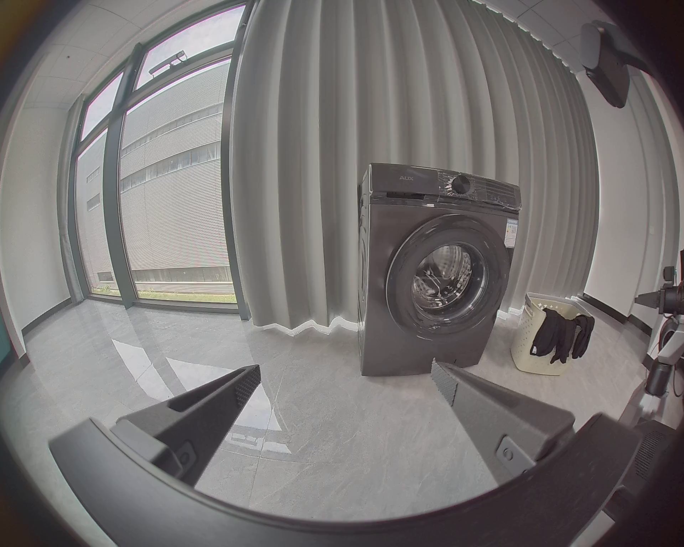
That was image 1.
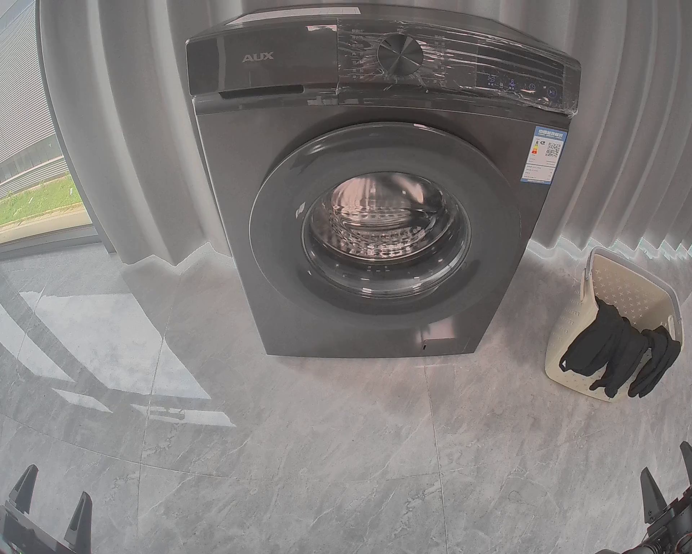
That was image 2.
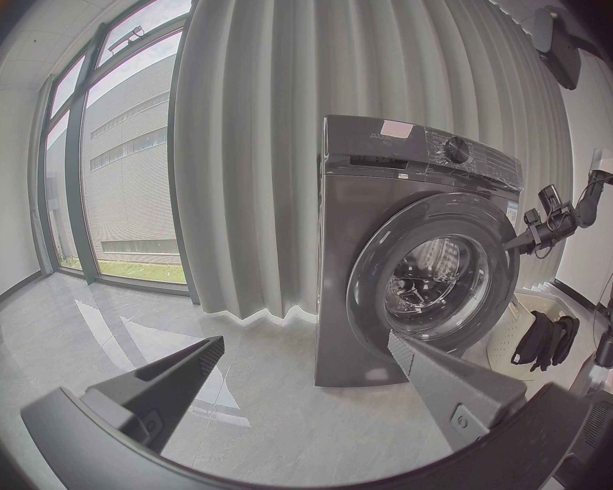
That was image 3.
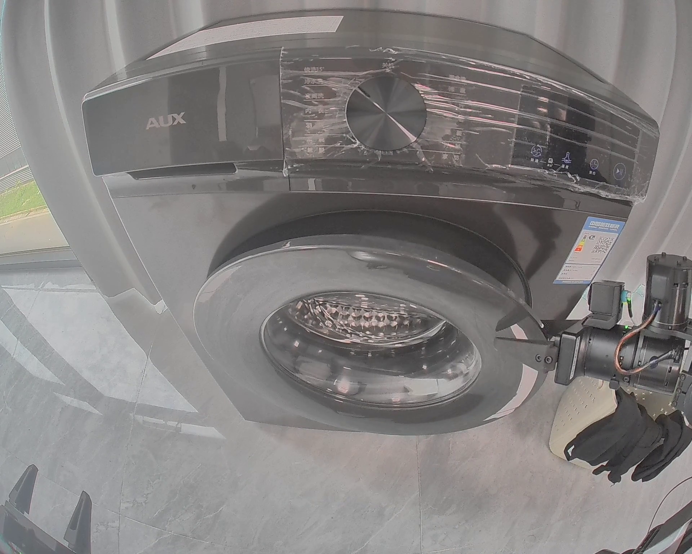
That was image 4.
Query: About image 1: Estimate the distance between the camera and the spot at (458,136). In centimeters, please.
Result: 77.9
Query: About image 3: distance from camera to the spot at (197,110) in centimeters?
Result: 62.1
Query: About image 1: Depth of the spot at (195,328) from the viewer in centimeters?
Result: 105.8
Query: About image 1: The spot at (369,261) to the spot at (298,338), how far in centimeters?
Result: 70.5
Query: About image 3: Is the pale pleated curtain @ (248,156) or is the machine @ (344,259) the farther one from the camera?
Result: pale pleated curtain
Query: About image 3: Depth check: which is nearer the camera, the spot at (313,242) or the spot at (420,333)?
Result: spot at (420,333)
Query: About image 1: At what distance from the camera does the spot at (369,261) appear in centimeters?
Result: 58.6
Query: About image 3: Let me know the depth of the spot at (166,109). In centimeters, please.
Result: 74.8
